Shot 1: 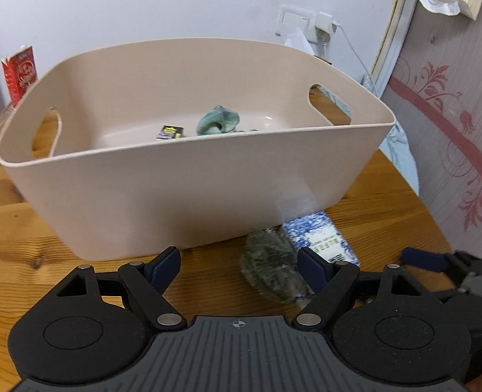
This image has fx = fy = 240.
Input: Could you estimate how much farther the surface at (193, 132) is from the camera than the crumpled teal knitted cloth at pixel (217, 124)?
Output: About 5.2 cm
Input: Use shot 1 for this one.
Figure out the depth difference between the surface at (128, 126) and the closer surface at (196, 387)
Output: About 23.1 cm
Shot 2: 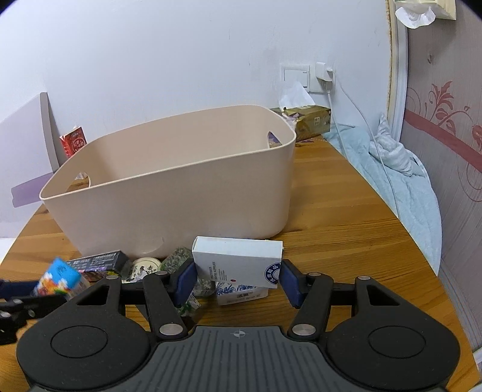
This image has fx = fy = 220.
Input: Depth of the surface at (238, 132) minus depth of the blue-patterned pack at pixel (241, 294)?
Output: About 16.3 cm
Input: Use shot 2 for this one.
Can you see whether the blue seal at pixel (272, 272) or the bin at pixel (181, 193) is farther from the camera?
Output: The bin
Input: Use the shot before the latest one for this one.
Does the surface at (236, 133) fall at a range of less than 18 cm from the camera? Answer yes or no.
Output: Yes
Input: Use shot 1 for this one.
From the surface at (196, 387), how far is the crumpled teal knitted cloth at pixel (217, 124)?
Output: About 22.6 cm
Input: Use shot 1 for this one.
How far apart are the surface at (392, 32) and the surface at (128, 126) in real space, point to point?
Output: About 81.4 cm
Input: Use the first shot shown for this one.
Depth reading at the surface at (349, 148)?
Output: About 14.1 cm
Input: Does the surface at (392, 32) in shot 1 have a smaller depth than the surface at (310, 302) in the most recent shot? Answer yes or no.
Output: No
